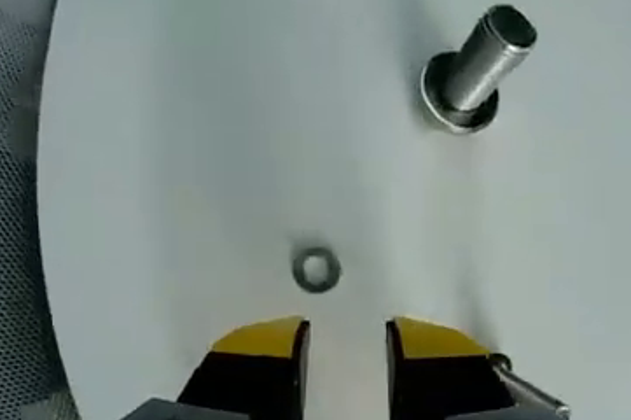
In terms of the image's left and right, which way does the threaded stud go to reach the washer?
Left
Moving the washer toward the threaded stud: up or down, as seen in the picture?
Up
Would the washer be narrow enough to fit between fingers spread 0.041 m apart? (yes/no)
Yes
